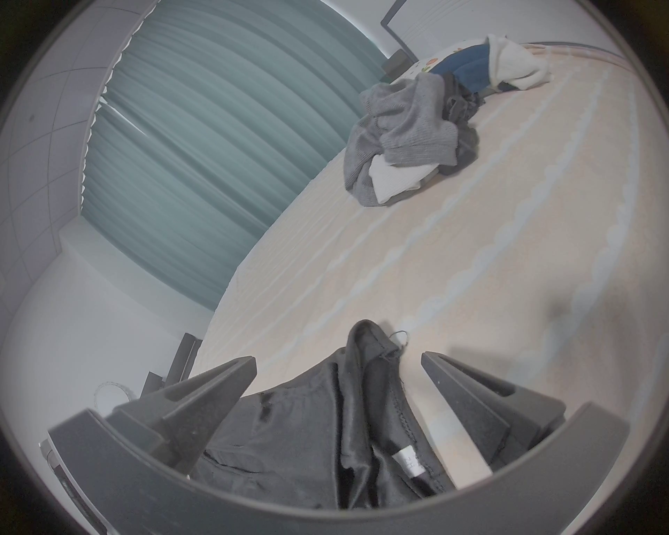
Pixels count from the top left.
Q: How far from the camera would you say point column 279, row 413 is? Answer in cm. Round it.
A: 15 centimetres
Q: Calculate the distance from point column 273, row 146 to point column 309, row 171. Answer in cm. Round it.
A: 34 centimetres
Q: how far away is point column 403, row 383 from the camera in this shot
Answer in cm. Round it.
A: 11 centimetres
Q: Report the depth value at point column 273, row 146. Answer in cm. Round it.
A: 116 centimetres
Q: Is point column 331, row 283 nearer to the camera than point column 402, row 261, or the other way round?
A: point column 402, row 261
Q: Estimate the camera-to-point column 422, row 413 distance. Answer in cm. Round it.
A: 9 centimetres
